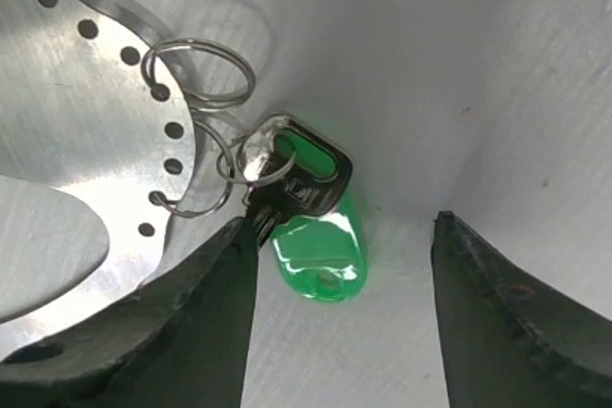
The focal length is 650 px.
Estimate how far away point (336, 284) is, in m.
0.157
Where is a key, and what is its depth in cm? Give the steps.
Position in the image: (308, 193)
Opposite edges: (263, 121), (311, 216)
Span in pixels = sqrt((311 - 263)^2 + (216 - 121)^2) = 106 px
Actual span: about 2.4 cm
Distance = focal length * actual span / span in pixels = 650 * 2.4 / 106 = 14.7 cm
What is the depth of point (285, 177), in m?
0.147
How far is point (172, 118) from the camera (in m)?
0.147
